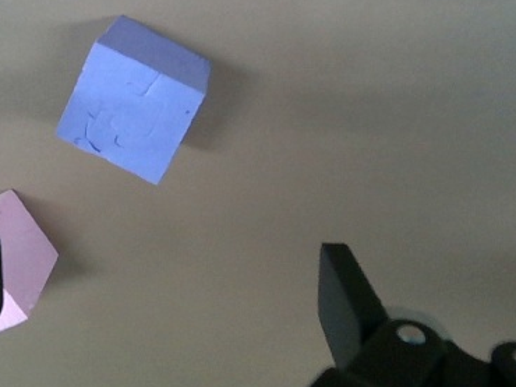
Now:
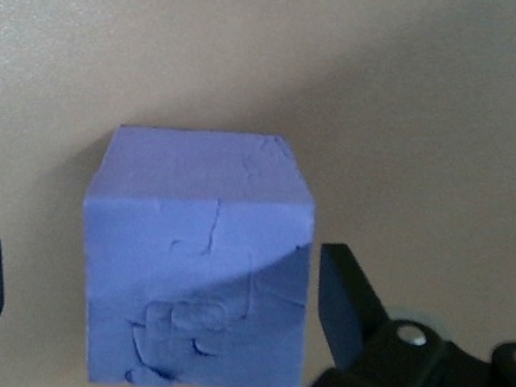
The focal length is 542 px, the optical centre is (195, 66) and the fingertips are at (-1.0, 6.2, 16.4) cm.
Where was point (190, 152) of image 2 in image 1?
[155, 45]
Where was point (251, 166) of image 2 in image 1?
[184, 66]
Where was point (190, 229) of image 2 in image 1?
[139, 80]
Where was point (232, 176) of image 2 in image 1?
[171, 66]
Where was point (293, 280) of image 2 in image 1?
[178, 127]
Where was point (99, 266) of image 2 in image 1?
[87, 78]
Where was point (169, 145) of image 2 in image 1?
[145, 37]
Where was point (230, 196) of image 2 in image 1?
[166, 74]
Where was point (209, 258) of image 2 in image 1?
[142, 99]
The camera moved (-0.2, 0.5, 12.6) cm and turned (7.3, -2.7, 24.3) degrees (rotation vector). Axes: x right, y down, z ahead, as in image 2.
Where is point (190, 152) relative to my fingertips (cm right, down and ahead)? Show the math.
In image 1: (155, 45)
Lens distortion: small
Without the rotation = (155, 45) rotated by (-7.3, 2.7, -24.3) degrees = (189, 125)
Parallax in y = 125 − 152 = -27 px
Pixels from centre = 125 − 66 = 59 px
Depth = (focal length × move down − pixels from centre × move ahead) ÷ parallax = (542 × 0.5 − 59 × 12.6) ÷ (-27) = (271 − 743.4) ÷ (-27) = -472.4 ÷ (-27) = 17.5 cm
Right of the camera = (x − centre x) × depth ÷ focal length = (190 − 195) × 17.5 ÷ 542 = -0.2 cm
Down from the camera = (y − centre y) × depth ÷ focal length = (152 − 66) × 17.5 ÷ 542 = 2.8 cm
Offset = (right, down, depth) − fingertips = (-0.2, 2.8, 17.5) − (-1.0, 6.2, 16.4) = (0.8, -3.4, 1.1) cm
Between the fingers? no
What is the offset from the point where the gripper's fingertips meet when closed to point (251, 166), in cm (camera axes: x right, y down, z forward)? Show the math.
In image 1: (184, 66)
Lens distortion: small, but there's too little parallax to triangulate reliably
Depth by eye ≈ 16.8 cm
Right of the camera = (x − centre x) × depth ÷ focal length = (251 − 195) × 16.8 ÷ 542 = 1.7 cm
Down from the camera = (y − centre y) × depth ÷ focal length = (166 − 66) × 16.8 ÷ 542 = 3.1 cm
Offset = (right, down, depth) − fingertips = (1.7, 3.1, 16.8) − (-1.0, 6.2, 16.4) = (2.7, -3.1, 0.4) cm
Between the fingers? no
